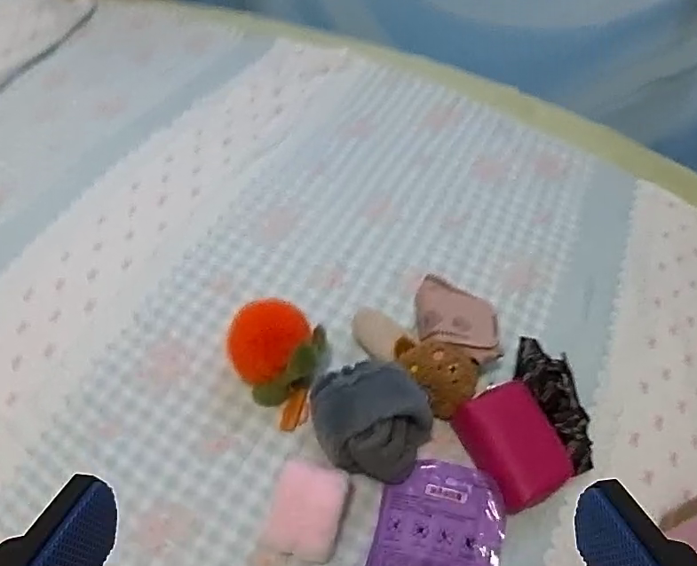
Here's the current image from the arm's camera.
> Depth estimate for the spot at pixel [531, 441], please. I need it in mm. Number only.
402
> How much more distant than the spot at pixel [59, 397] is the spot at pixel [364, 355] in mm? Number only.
89
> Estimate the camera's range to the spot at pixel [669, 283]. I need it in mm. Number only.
650
